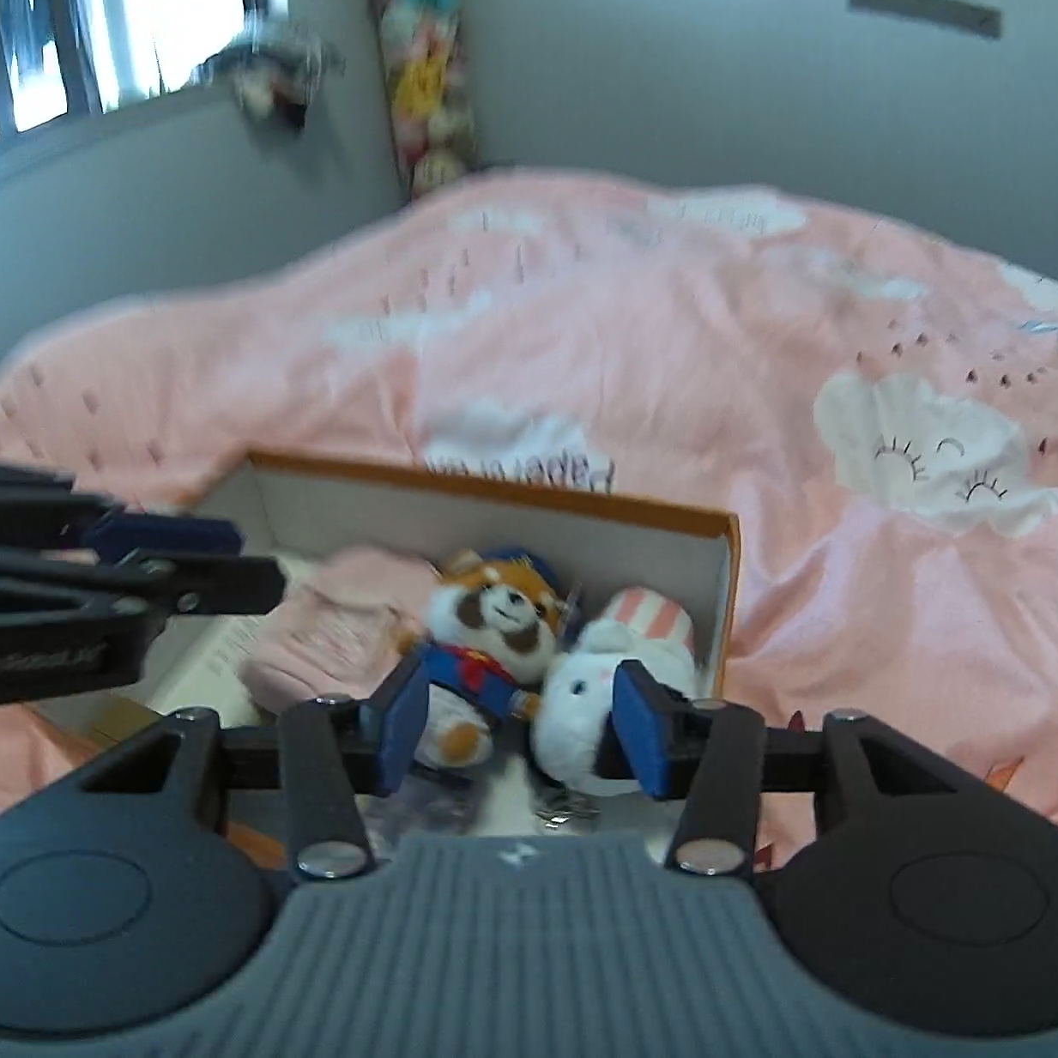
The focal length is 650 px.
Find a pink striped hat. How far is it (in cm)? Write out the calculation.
Pixel: (641, 610)
Opposite edges: (612, 598), (693, 633)
Apparent size = sqrt((693 - 612)^2 + (633 - 598)^2) = 88 px
Real size ≈ 4.6 cm
Depth = focal length * real size / apparent size = 650 * 4.6 / 88 = 34.0 cm
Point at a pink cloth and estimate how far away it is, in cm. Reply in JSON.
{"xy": [964, 463], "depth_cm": 41.4}
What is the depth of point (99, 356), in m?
0.523
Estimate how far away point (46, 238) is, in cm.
105.6
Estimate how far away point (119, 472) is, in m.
0.492
